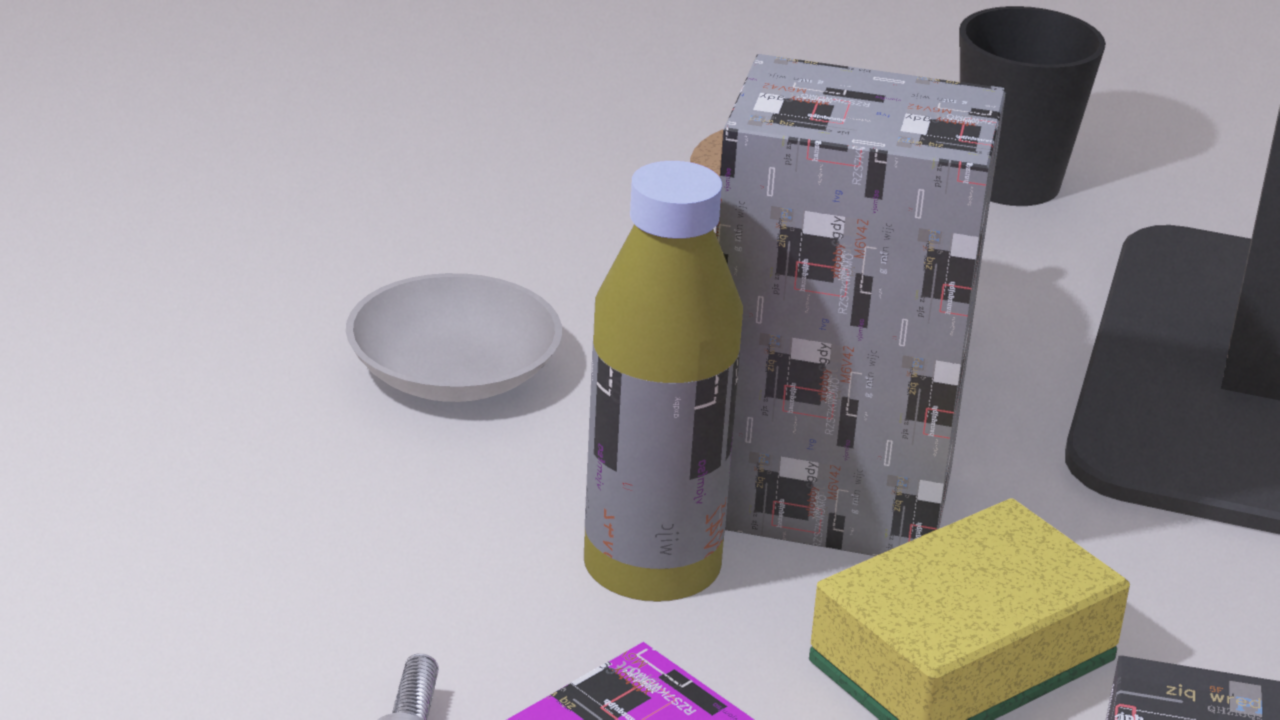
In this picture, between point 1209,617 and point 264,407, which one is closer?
point 1209,617

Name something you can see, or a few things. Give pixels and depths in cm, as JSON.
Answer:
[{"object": "sponge", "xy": [968, 619], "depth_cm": 79.9}, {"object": "bowl", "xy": [453, 335], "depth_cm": 99.5}]

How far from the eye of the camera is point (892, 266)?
32.31 inches

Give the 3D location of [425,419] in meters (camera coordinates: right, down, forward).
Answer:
(-0.085, 0.024, 0.948)

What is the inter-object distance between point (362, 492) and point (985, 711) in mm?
253

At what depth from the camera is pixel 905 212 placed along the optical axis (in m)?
0.81

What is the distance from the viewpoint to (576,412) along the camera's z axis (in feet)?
3.14

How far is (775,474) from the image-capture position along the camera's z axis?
0.88 m

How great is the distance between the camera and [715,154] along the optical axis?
1.15 meters

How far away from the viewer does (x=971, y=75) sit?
3.603 feet

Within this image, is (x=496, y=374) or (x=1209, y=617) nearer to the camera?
(x=1209, y=617)

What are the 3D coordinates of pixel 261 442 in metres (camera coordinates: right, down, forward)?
(-0.147, 0.032, 0.929)

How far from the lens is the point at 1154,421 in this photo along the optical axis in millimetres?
955

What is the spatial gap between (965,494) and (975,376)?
87 mm

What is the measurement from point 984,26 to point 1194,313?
18.5 centimetres

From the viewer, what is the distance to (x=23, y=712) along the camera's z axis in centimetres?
79.0

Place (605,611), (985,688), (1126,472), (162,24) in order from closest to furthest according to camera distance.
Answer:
(985,688), (605,611), (1126,472), (162,24)

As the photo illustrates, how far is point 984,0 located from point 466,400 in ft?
1.67
